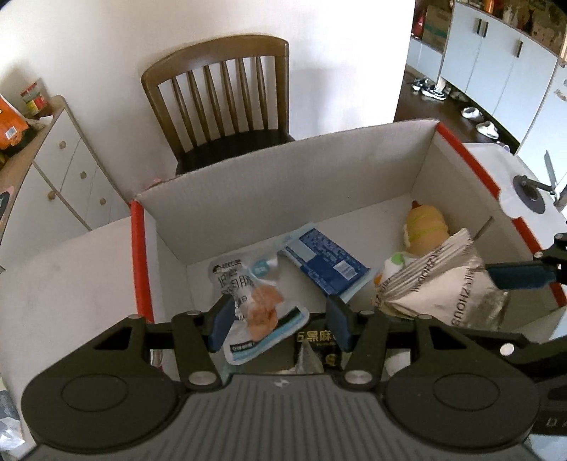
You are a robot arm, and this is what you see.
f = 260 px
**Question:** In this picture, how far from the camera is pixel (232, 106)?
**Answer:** approximately 82.0 centimetres

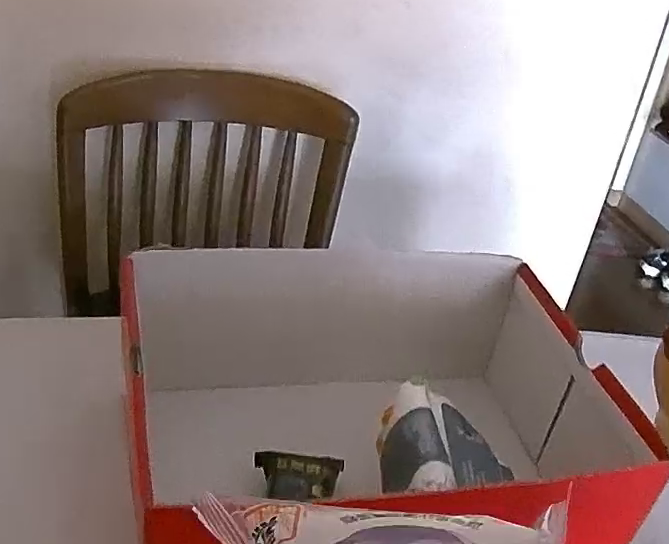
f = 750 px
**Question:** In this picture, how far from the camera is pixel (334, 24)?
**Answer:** approximately 113.0 centimetres

